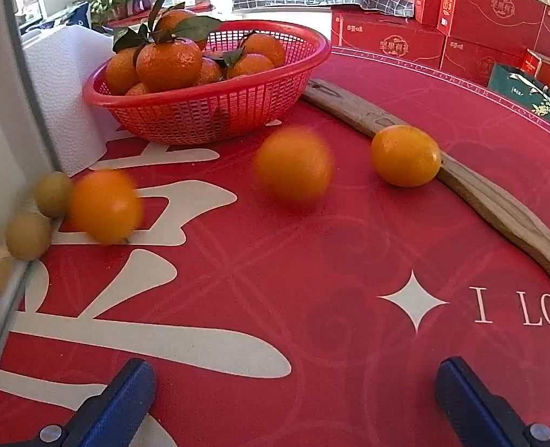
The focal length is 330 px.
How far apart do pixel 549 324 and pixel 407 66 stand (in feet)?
0.957

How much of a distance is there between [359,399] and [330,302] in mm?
40

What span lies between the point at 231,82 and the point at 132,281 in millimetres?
105

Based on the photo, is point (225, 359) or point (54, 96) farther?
point (54, 96)

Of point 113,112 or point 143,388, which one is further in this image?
point 113,112

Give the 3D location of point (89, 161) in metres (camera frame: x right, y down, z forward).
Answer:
(-0.129, -0.047, 0.204)

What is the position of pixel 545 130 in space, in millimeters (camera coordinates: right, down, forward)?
(260, -103, 237)

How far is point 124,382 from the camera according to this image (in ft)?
0.280

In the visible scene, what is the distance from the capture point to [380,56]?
12.89 inches

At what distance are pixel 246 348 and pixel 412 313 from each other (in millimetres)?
67

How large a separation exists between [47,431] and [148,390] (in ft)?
0.142

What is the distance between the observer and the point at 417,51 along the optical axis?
1.081 metres

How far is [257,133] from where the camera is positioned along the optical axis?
0.213 meters

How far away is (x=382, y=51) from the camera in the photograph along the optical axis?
110.8 centimetres

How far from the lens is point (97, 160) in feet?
0.685

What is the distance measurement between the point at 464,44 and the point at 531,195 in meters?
1.195

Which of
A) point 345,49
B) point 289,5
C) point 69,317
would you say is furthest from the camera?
point 289,5

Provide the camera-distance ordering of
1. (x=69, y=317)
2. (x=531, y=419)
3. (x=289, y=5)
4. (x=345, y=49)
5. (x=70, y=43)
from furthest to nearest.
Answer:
1. (x=289, y=5)
2. (x=345, y=49)
3. (x=70, y=43)
4. (x=69, y=317)
5. (x=531, y=419)

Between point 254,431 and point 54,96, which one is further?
point 54,96

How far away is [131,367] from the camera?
0.311ft

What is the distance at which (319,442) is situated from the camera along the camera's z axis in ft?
0.298

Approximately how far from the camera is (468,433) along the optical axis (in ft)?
0.231

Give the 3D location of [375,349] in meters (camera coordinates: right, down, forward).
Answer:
(0.037, 0.046, 0.112)
